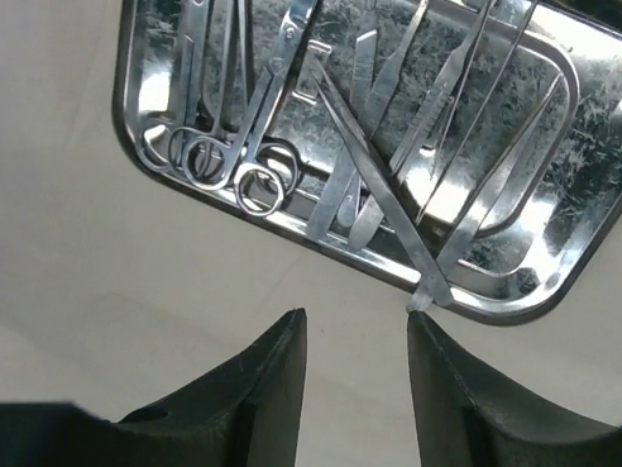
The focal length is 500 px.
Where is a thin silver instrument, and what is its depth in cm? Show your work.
Location: (365, 157)
Edge pixels: (312, 64), (449, 304)
Size in pixels = √((449 - 312)² + (304 - 64)²) = 276 px
True size ≈ 13.7 cm
Depth = focal length · true size / size in pixels = 500 · 13.7 / 276 = 24.8 cm
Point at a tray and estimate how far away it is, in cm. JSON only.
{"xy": [621, 39], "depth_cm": 19.8}
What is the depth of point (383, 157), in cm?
24.0
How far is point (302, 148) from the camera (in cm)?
24.7
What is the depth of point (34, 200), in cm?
29.9
